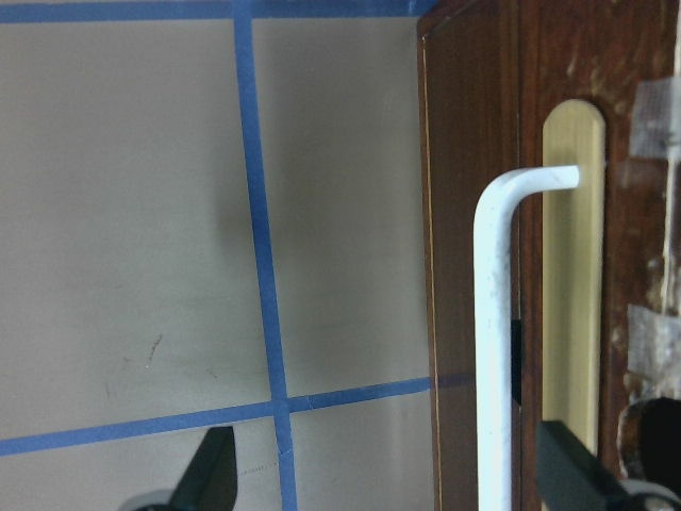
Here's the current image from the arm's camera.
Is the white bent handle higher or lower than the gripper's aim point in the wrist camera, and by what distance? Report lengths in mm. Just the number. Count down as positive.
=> -75
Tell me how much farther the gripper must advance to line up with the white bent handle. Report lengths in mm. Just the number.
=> 6
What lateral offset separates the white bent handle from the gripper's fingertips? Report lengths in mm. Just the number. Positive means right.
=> 37
